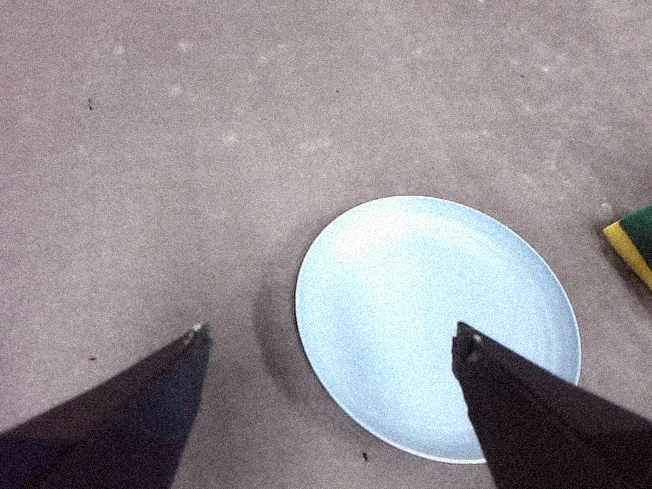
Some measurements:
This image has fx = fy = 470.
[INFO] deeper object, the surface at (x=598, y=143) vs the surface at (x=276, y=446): the surface at (x=598, y=143)
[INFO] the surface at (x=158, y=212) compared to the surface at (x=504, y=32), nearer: the surface at (x=158, y=212)
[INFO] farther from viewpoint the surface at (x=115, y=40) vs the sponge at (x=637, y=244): the surface at (x=115, y=40)
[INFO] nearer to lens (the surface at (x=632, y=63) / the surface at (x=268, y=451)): the surface at (x=268, y=451)
